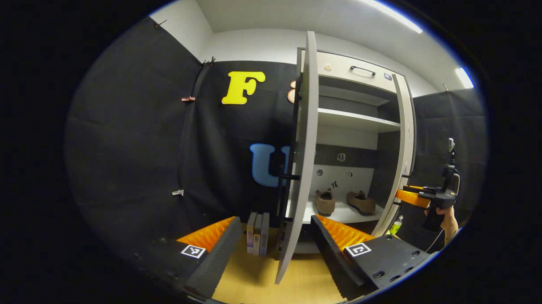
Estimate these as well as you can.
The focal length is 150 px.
depth at the open shoe cabinet at (355, 136): 67.9 centimetres.
excess range of pixel (372, 182) relative to pixel (355, 195): 8.9 centimetres.
camera depth of pixel (272, 98): 92.9 centimetres.
measured depth of pixel (301, 259): 50.5 centimetres.
pixel (292, 105) range from camera: 92.7 centimetres.
depth of pixel (348, 139): 68.6 centimetres.
pixel (260, 218) depth value: 63.0 centimetres.
est. distance pixel (301, 259) to the open shoe cabinet at (355, 136): 79.4 centimetres.
